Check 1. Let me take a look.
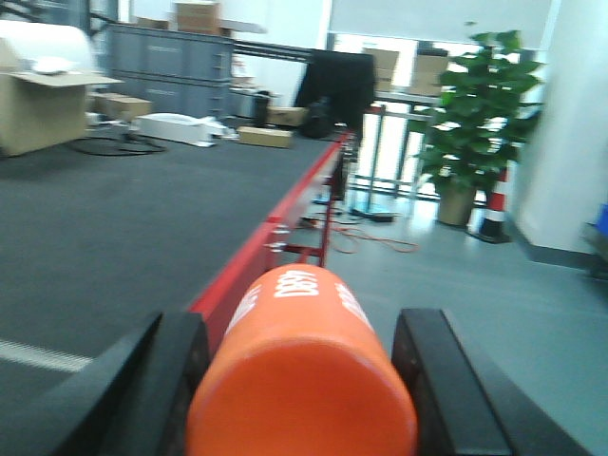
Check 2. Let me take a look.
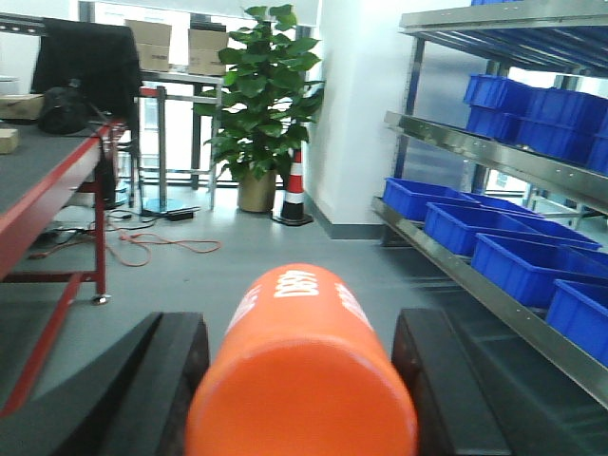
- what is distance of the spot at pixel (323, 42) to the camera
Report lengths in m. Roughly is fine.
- Close to 3.0 meters.
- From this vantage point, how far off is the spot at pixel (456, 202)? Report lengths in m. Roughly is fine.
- Maybe 2.4 meters.
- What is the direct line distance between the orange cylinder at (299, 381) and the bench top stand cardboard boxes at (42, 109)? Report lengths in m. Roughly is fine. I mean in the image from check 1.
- Best guess: 1.7 meters.
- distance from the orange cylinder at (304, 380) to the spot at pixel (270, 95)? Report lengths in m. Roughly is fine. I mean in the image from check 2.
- My estimate is 2.8 meters.
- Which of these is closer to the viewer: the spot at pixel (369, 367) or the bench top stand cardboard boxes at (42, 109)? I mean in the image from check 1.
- The spot at pixel (369, 367) is closer to the camera.
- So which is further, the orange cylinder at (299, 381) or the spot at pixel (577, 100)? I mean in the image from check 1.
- the spot at pixel (577, 100)
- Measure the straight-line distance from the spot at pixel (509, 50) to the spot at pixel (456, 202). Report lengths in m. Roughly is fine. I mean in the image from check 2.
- They're about 0.8 meters apart.
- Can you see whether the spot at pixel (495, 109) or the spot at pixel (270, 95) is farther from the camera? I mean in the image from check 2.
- I'd go with the spot at pixel (270, 95).
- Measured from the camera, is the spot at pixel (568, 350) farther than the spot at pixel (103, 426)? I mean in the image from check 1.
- yes
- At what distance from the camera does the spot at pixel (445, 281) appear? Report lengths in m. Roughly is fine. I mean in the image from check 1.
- 2.5 meters or so.
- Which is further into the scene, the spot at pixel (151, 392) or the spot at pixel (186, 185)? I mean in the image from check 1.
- The spot at pixel (186, 185) is further.
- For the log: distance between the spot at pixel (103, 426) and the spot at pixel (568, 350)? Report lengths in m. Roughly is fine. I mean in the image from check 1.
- Estimated: 2.4 meters.
